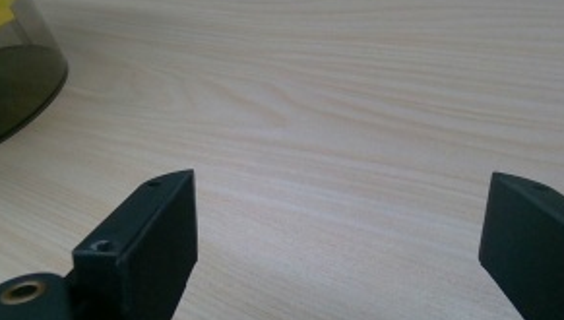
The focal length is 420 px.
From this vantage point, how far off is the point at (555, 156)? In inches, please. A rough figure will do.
7 in from the camera.
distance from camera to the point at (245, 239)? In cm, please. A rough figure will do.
17 cm or so.
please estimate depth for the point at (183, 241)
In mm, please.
Depth: 88 mm.
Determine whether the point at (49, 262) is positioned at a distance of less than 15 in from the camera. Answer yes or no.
Yes
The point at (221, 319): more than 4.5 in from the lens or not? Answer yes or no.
Yes
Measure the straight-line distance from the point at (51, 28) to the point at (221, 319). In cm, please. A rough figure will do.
Roughly 32 cm in a straight line.
